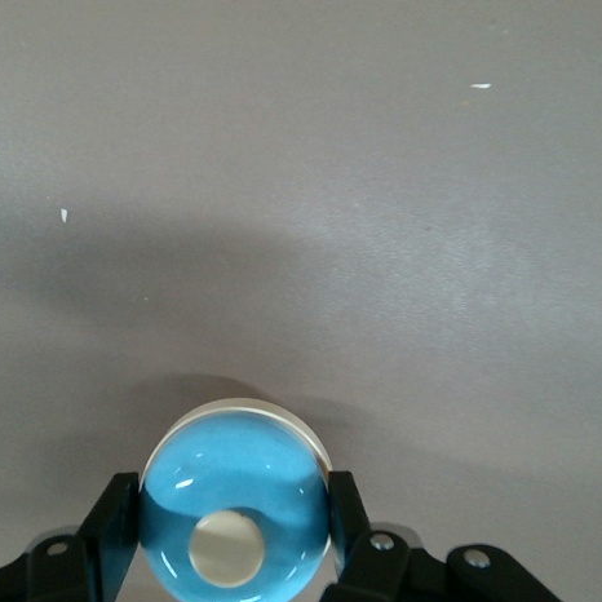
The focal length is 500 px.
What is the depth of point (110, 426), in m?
0.201
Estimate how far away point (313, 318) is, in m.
0.195
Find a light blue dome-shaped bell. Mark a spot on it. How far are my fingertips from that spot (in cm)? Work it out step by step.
Where the fingertips would meet: at (232, 494), depth ~ 16.4 cm
Light blue dome-shaped bell: at (234, 496), depth ~ 13.3 cm
Ahead = object depth - fingertip depth = 13.3 - 16.4 = -3.1 cm
Right of the fingertips ~ 0.3 cm
Down from the fingertips ~ -1.0 cm
Total distance = sqrt(ahead**2 + right**2 + down**2) = sqrt((-3.1)**2 + 0.3**2 + (-1.0)**2) = 3.3 cm
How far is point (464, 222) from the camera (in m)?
0.189
